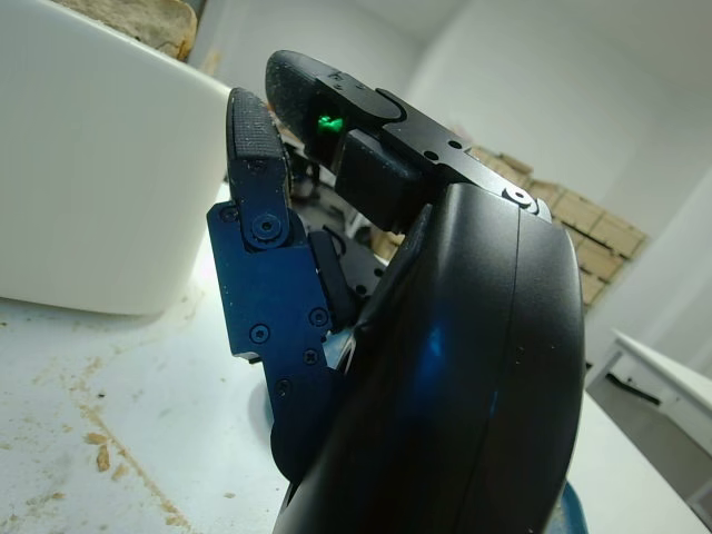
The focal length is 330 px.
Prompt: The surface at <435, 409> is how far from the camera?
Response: Approximately 54 millimetres

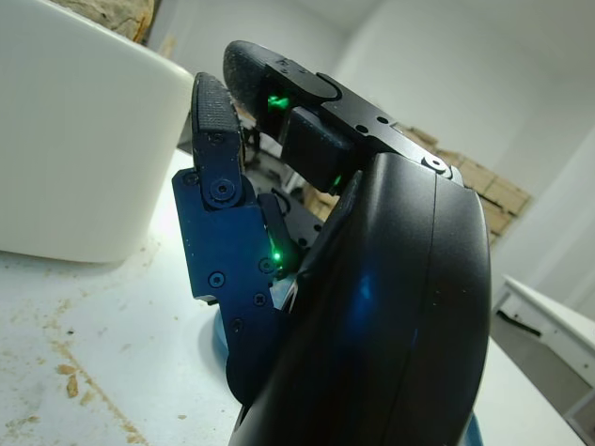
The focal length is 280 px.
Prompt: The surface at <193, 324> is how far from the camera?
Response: Approximately 213 millimetres

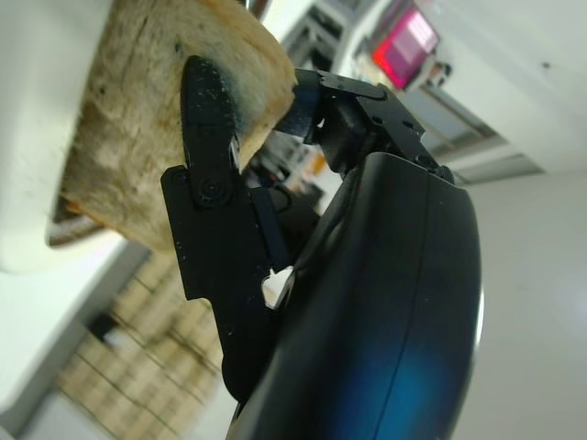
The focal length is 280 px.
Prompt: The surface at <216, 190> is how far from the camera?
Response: Approximately 75 millimetres

